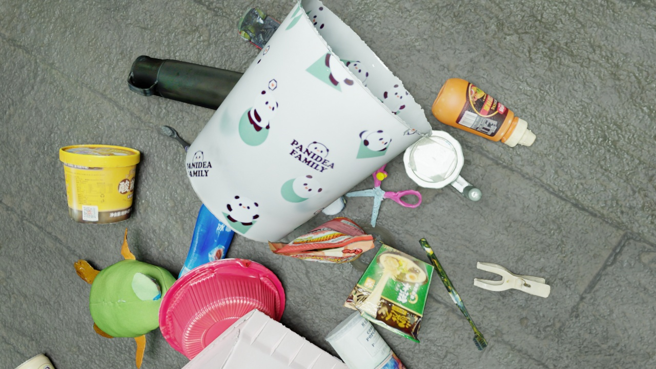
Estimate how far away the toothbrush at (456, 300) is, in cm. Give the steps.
Opposite edges: (421, 239), (483, 348)
True span parallel to the image plane ≈ 19.0 cm
Span in pixels = √((483 − 421)² + (348 − 239)²) = 125 px
Focal length ≈ 470 px
Depth = focal length × true span / span in pixels = 470 × 19.0 / 125 = 71.4 cm
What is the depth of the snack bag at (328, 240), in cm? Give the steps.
Opposite edges: (273, 253), (354, 222)
True span parallel to the image plane ≈ 11.9 cm
Span in pixels = √((354 − 273)² + (253 − 222)²) = 87 px
Depth = focal length × true span / span in pixels = 470 × 11.9 / 87 = 64.3 cm
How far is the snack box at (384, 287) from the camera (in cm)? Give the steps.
Opposite edges: (347, 297), (419, 329)
True span parallel to the image plane ≈ 11.4 cm
Span in pixels = √((419 − 347)² + (329 − 297)²) = 79 px
Depth = focal length × true span / span in pixels = 470 × 11.4 / 79 = 67.8 cm
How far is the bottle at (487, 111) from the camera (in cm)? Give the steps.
Opposite edges: (438, 94), (535, 138)
True span parallel to the image plane ≈ 15.3 cm
Span in pixels = √((535 − 438)² + (138 − 94)²) = 107 px
Depth = focal length × true span / span in pixels = 470 × 15.3 / 107 = 67.2 cm
